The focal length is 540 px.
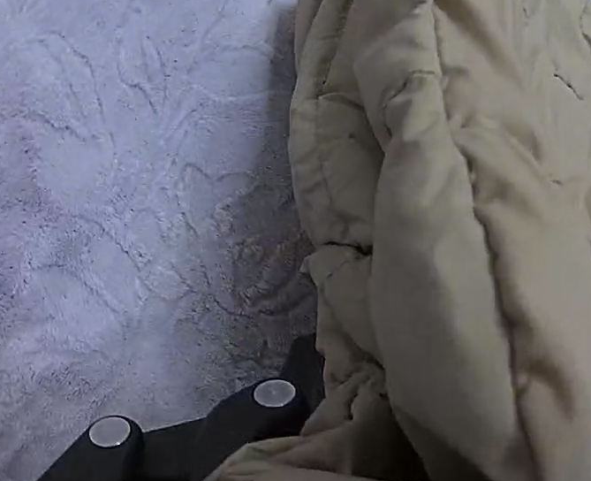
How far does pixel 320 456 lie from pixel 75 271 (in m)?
0.10

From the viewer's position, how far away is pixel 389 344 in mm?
75

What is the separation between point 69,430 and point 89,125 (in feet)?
0.29

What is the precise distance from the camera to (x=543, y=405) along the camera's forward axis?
6.0 centimetres

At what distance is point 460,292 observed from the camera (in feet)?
0.23

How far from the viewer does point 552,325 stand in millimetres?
64

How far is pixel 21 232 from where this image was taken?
14.6 centimetres

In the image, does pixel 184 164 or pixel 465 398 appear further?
pixel 184 164

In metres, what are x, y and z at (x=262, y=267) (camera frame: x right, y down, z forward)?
(-0.011, 0.009, 0.174)

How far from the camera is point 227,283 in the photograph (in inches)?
6.65

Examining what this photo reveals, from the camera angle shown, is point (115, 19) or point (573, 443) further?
point (115, 19)

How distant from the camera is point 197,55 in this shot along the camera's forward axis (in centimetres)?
17.6

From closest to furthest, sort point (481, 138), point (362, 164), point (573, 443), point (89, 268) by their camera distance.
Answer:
point (573, 443)
point (481, 138)
point (362, 164)
point (89, 268)

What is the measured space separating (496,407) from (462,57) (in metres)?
0.06

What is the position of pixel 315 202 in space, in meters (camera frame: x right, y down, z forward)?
(0.005, -0.009, 0.125)

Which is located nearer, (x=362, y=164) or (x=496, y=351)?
(x=496, y=351)

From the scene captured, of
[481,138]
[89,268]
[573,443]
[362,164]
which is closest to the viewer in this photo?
[573,443]

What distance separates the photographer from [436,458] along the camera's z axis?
67mm

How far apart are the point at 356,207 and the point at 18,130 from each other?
10.6cm

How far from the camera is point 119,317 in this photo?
154mm

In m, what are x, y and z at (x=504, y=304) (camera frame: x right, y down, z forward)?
(0.027, 0.009, 0.067)

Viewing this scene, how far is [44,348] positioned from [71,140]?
0.06 m
